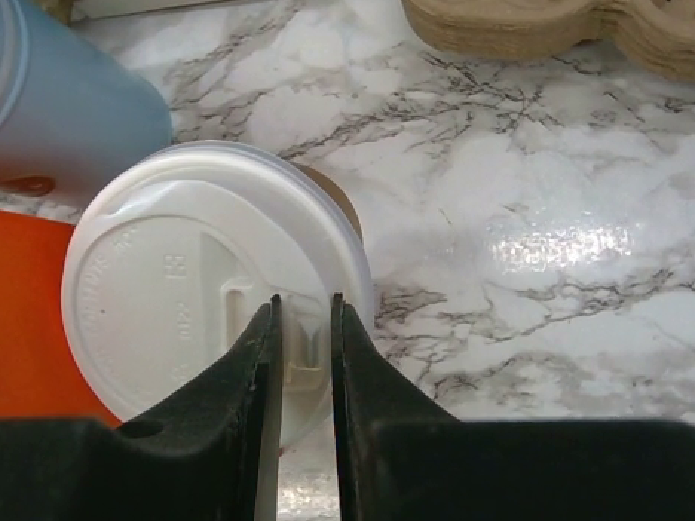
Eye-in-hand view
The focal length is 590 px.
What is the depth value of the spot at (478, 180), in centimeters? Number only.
35.2
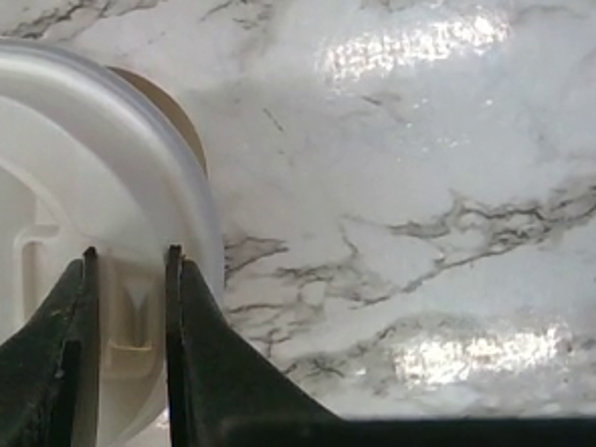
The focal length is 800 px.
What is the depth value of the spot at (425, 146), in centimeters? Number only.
31.0
